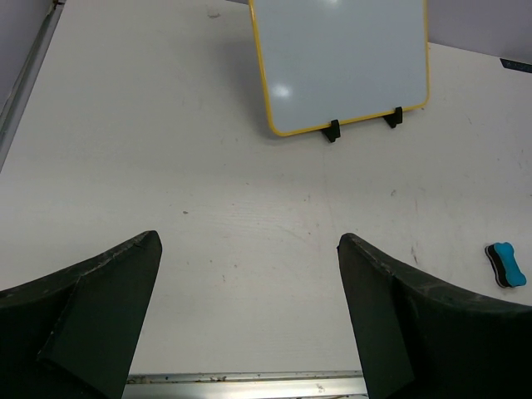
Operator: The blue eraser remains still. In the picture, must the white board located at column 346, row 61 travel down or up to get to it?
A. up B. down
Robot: B.
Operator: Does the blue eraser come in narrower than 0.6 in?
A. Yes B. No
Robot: B.
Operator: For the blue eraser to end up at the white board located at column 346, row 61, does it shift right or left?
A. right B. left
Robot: B.
